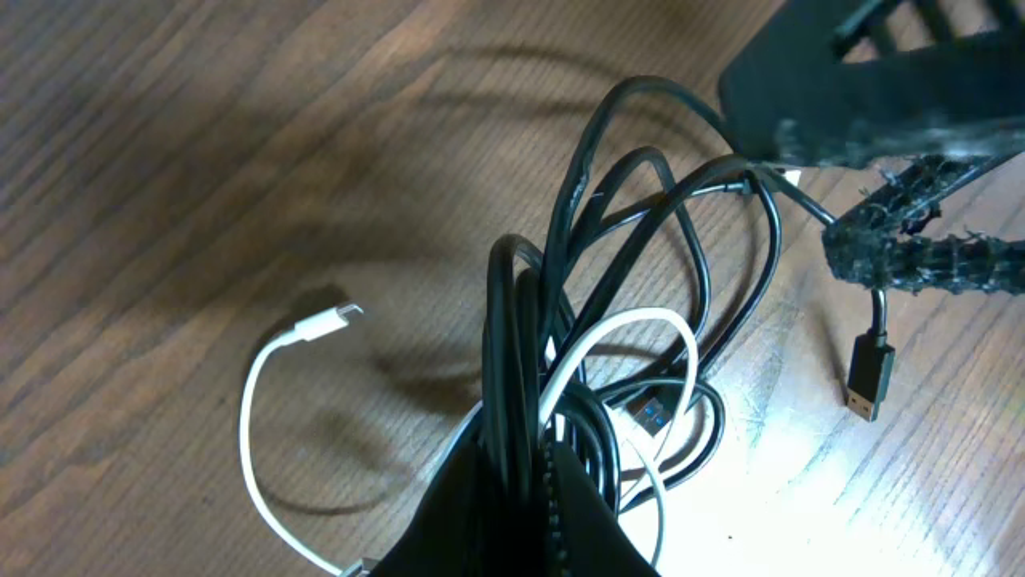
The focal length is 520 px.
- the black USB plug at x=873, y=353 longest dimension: 3.9 centimeters
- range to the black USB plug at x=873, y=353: 23.4 centimeters
